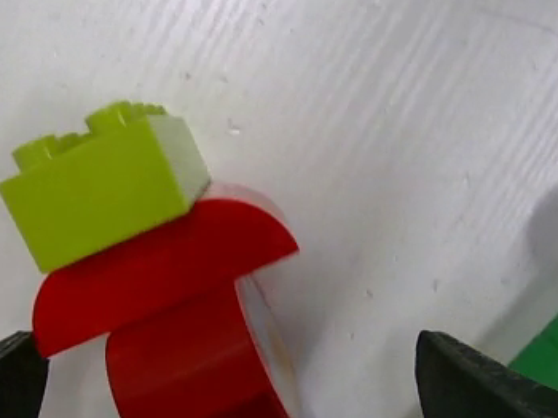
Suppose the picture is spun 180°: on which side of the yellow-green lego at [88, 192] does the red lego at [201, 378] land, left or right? left
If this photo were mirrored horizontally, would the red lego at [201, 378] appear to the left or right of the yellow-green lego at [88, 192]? left
